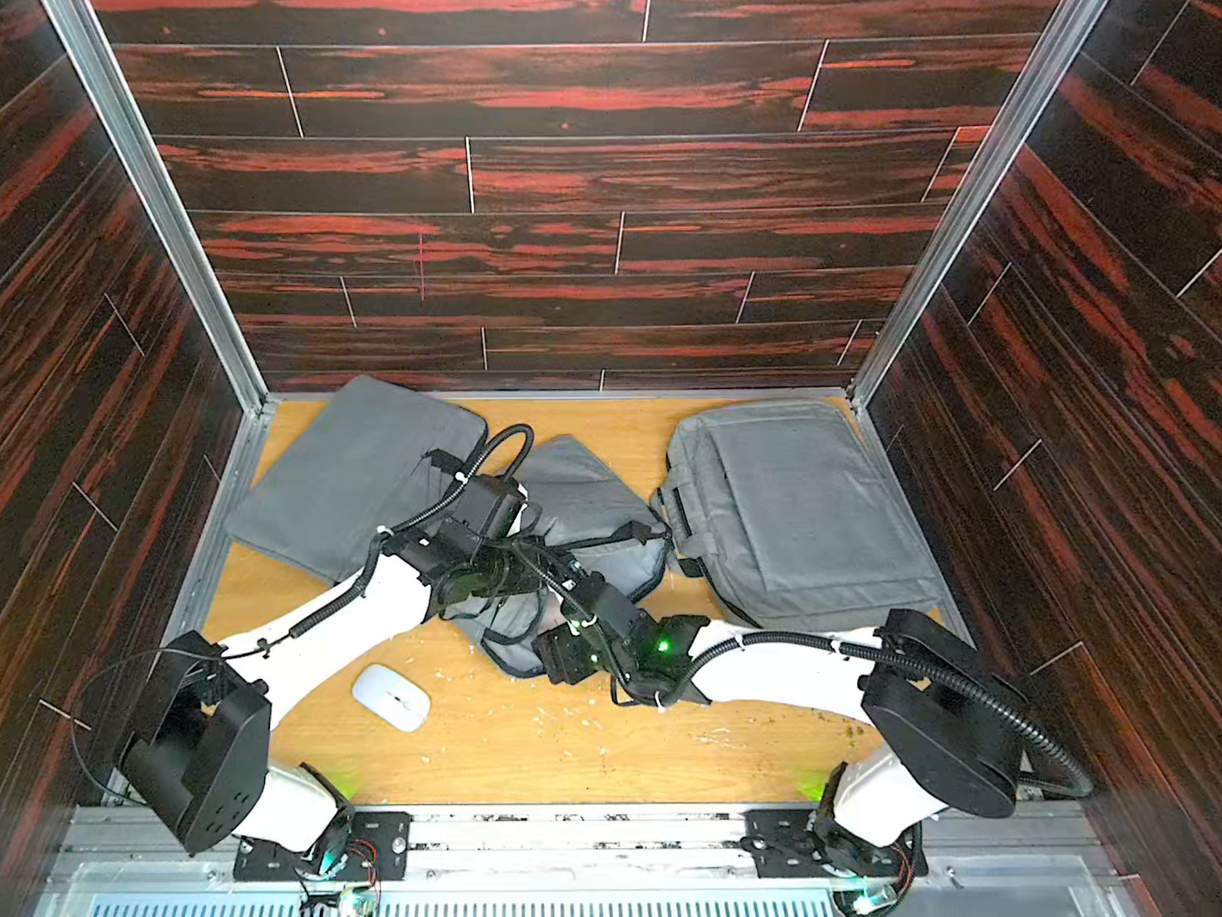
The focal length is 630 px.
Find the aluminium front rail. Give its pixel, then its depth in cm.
(680, 847), 76.1 cm
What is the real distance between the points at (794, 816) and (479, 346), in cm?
85.1
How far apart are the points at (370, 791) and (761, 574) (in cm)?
59.9
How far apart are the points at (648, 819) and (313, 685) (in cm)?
51.0
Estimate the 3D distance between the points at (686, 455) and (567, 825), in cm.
58.5
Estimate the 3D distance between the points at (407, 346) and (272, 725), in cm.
77.0
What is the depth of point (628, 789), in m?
0.797
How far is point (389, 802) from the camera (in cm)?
78.7
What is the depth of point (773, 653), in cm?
54.4
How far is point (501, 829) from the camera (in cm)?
77.5
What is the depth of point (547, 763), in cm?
81.9
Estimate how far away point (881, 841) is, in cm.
61.4
